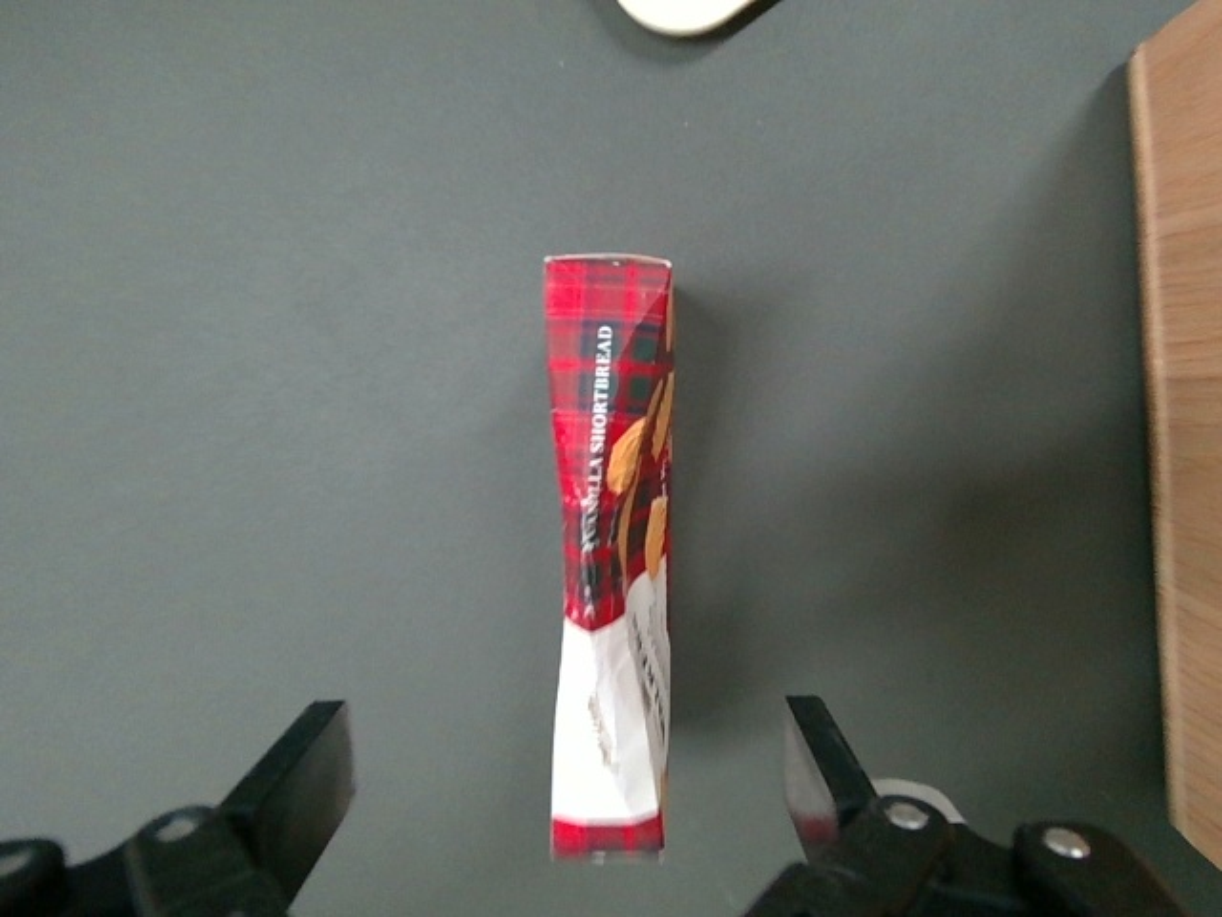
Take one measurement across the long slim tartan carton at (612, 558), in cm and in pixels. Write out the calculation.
Physical size ≈ 20.3 cm
Opposite edges: (609, 254), (615, 852)
Apparent size = sqrt((615 - 609)^2 + (852 - 254)^2) = 598 px
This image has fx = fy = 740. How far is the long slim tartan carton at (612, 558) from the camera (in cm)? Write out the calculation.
Distance = focal length * physical size / apparent size = 740 * 20.3 / 598 = 25.1 cm
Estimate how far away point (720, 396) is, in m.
0.339
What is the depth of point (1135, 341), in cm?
32.8
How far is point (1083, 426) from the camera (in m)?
0.334
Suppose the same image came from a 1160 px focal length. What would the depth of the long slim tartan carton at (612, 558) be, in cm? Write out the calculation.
Distance = focal length * physical size / apparent size = 1160 * 20.3 / 598 = 39.4 cm
